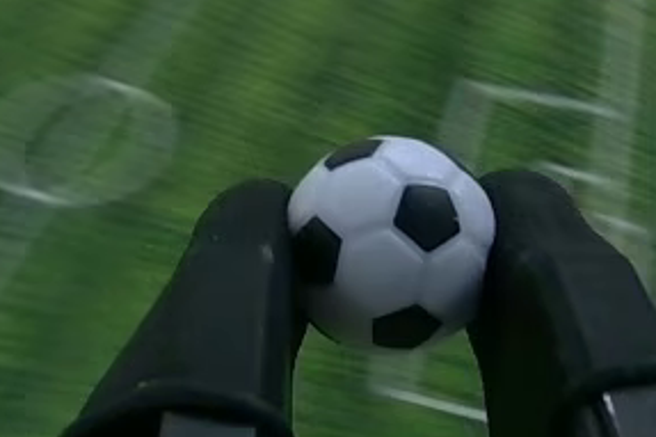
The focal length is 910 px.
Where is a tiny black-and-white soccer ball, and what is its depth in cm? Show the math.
Position in the image: (385, 239)
Edge pixels: (377, 140), (414, 347)
Size in pixels = √((414 − 377)² + (347 − 140)²) = 210 px
Actual size ≈ 2.1 cm
Depth = focal length × actual size ÷ size in pixels = 910 × 2.1 ÷ 210 = 9.1 cm
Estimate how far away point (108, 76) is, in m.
0.202
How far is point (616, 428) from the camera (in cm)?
6.1
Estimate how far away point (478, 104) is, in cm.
18.7
